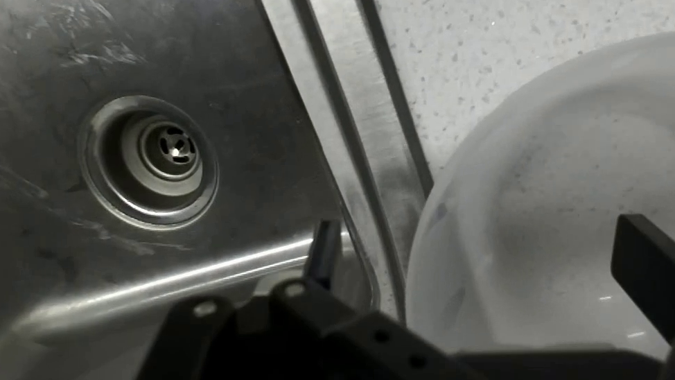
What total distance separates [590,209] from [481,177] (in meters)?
0.064

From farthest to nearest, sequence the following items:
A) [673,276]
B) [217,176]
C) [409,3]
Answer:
1. [217,176]
2. [409,3]
3. [673,276]

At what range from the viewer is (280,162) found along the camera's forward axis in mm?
416

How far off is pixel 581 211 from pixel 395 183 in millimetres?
98

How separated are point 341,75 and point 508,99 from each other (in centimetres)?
8.1

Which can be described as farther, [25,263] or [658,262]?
[25,263]

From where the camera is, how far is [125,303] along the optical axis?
462mm

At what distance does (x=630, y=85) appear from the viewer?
0.216m

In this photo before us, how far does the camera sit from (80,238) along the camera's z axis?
468 millimetres

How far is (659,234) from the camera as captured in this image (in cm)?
13.4

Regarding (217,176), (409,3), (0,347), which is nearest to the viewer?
(409,3)

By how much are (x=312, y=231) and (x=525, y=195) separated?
20.8 cm

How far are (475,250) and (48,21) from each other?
355mm

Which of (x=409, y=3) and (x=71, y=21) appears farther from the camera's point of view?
(x=71, y=21)

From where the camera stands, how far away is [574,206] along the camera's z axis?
0.255m

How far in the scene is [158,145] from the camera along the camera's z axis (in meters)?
0.459

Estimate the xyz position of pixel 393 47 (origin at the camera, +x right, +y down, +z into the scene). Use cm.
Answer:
(2.7, -6.9, 24.3)

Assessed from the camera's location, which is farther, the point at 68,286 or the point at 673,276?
the point at 68,286

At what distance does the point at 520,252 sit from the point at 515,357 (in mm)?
186

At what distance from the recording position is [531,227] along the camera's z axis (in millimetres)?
262

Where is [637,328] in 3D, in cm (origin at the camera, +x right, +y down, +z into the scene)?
(16.4, 7.6, 26.5)

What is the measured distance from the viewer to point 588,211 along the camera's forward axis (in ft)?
0.837

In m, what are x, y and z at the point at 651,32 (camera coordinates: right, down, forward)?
(0.146, -0.073, 0.224)
